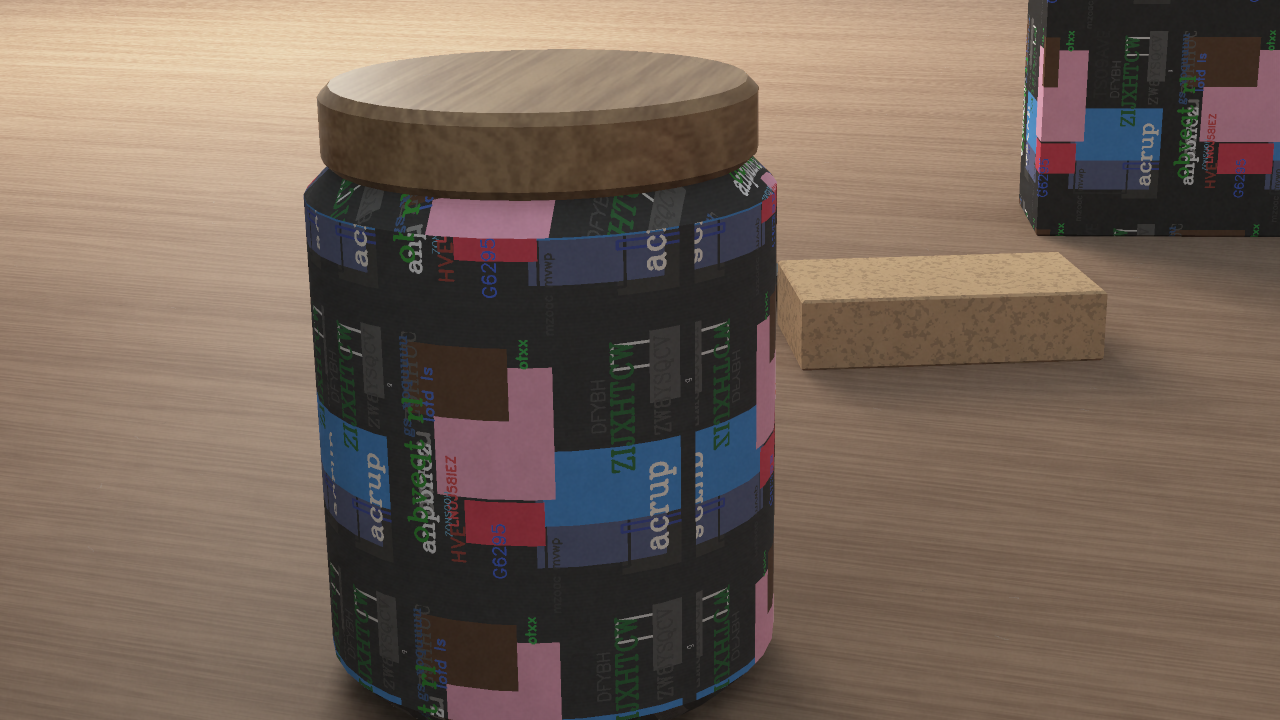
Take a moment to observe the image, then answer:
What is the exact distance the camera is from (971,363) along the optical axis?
56.4 centimetres

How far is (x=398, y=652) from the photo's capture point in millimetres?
345

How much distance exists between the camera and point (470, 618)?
0.335 m

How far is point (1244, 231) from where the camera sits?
2.340 ft

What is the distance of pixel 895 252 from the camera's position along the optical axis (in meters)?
0.699

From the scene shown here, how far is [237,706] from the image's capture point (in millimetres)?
361

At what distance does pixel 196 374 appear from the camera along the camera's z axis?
565mm

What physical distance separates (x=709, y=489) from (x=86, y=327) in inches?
13.36

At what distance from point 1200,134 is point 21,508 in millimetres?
450

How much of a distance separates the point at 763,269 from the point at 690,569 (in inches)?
2.20

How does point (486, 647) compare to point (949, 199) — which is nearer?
point (486, 647)

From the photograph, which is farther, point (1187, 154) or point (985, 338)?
point (1187, 154)

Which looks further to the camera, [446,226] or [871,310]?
[871,310]

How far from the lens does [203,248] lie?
28.30 inches

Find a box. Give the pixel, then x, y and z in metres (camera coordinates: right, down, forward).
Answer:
[939, 311], at (0.089, -0.014, 0.558)

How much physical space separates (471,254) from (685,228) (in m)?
0.037

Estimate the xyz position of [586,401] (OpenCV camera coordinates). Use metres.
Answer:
(-0.009, 0.007, 0.322)

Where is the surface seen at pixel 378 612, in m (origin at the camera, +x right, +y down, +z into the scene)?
(-0.048, 0.046, 0.346)
